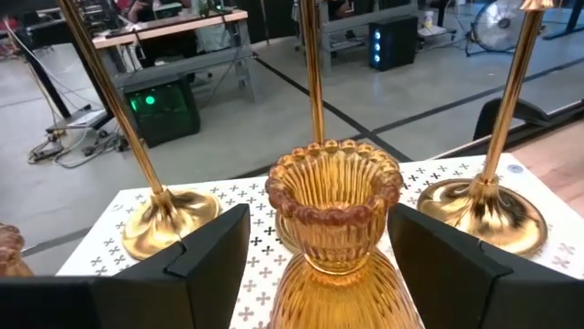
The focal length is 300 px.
viewer distance to the point at 73,152 (m): 2.7
depth at the point at 275,23 (m): 4.0
the point at 126,17 z-depth (m): 2.6
depth at the point at 263,270 (m): 0.2
